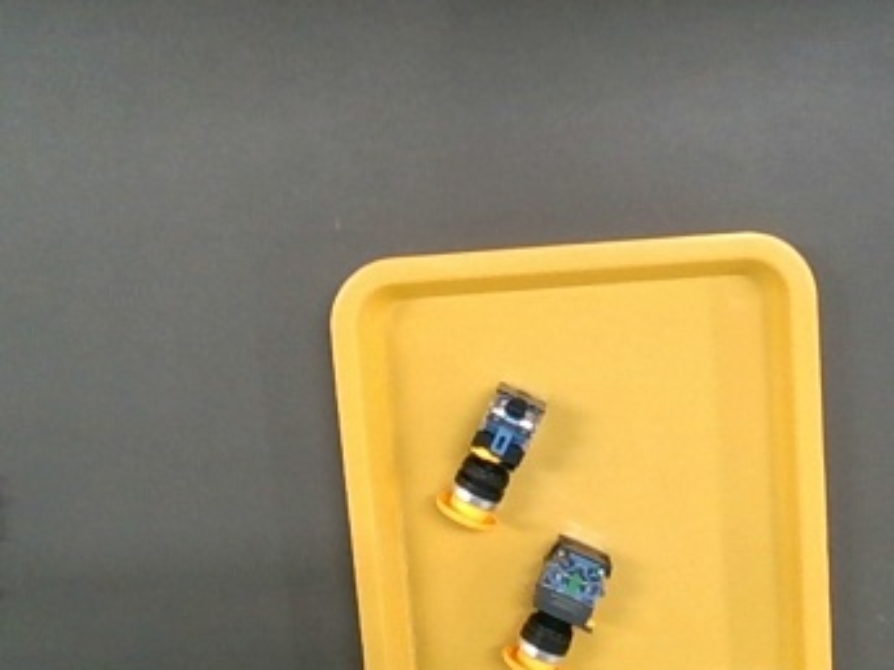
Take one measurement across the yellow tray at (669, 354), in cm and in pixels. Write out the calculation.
True size: about 26.6 cm
Edges: (355, 550), (825, 518)
Size in pixels = sqrt((825 - 355)^2 + (550 - 518)^2) = 471 px
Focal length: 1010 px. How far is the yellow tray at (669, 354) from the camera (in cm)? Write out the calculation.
Distance = focal length * true size / size in pixels = 1010 * 26.6 / 471 = 57.0 cm
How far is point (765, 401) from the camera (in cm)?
58.1
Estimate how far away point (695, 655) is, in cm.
60.1
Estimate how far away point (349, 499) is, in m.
0.571
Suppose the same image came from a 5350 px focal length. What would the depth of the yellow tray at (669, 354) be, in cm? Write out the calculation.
Distance = focal length * true size / size in pixels = 5350 * 26.6 / 471 = 302.1 cm
